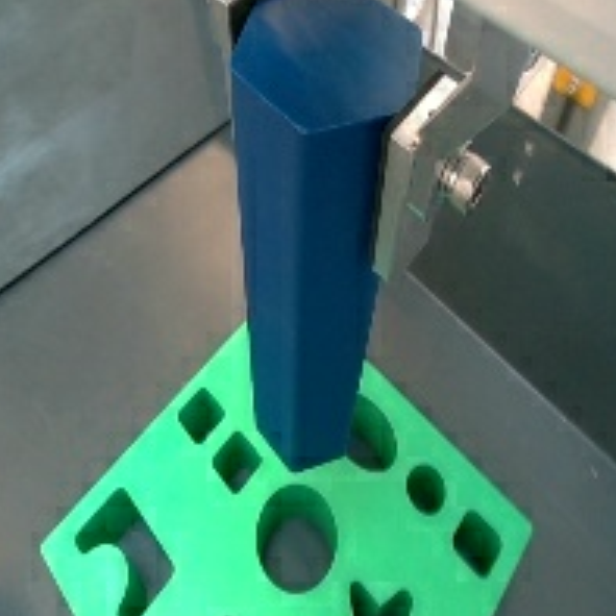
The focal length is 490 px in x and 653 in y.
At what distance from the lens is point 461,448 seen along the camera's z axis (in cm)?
39.9

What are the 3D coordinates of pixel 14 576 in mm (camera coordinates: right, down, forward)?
(-212, 145, 350)

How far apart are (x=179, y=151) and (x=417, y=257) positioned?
0.282 meters

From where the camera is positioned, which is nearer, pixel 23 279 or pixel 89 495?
pixel 89 495

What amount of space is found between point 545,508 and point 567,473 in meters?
0.031

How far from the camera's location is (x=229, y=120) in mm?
579

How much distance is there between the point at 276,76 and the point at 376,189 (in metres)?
0.032

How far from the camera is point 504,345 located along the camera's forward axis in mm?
429

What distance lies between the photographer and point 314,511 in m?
0.352

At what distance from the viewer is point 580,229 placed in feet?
1.110

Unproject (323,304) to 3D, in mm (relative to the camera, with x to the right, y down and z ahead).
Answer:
(5, -1, 147)

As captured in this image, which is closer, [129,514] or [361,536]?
[361,536]

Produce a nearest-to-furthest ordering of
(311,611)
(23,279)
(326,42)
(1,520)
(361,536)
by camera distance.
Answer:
1. (326,42)
2. (311,611)
3. (361,536)
4. (1,520)
5. (23,279)

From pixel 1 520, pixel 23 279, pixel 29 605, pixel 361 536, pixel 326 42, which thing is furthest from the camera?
pixel 23 279

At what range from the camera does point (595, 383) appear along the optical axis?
379 mm

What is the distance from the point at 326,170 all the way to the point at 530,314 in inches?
13.13

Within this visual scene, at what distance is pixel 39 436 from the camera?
39.9 cm

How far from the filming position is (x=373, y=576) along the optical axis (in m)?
0.308

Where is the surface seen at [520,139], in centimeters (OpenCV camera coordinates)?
(14.9, -8.9, 34.1)

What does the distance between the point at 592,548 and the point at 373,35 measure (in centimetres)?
35.9

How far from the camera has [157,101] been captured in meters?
0.536

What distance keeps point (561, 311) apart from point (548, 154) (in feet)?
0.317

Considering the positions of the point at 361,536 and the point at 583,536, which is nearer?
the point at 361,536
